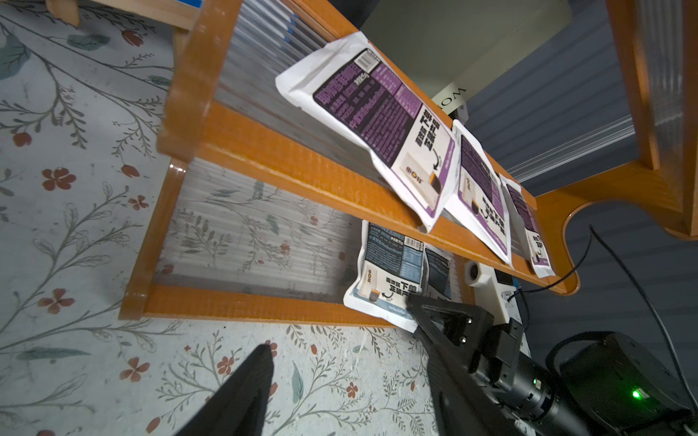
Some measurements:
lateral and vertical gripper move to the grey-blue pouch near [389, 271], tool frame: 0.05m to the right; 0.10m down.
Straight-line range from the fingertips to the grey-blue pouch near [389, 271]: 0.21m.
